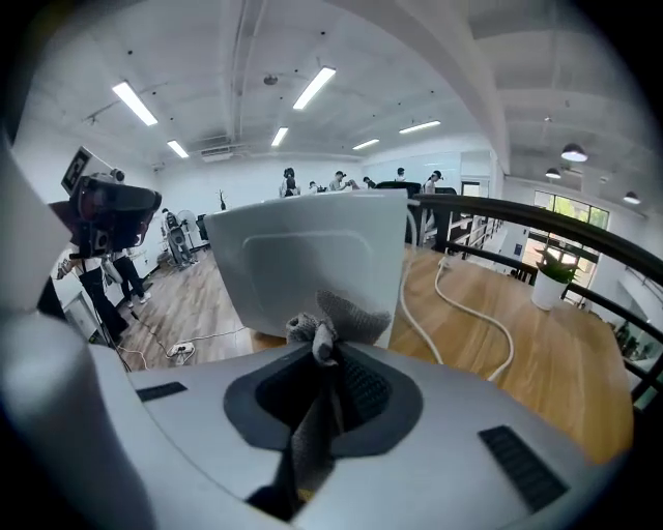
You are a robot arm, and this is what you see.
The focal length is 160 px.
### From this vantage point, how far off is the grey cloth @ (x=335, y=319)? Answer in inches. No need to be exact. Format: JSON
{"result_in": 4}

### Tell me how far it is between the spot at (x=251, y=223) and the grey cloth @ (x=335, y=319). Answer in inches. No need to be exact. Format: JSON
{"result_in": 7}

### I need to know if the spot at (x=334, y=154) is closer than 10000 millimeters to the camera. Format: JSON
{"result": true}

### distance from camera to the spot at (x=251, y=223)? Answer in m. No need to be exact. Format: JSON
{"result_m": 0.20}

